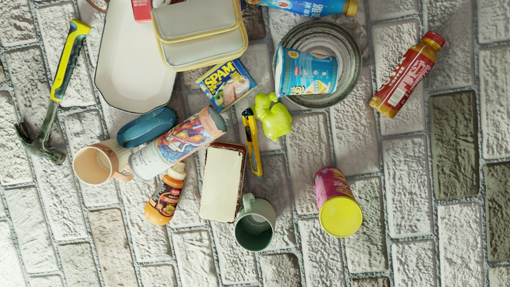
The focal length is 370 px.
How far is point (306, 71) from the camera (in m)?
0.650
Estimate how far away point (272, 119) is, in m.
0.757
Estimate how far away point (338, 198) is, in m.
0.665
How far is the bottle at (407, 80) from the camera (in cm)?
71.5
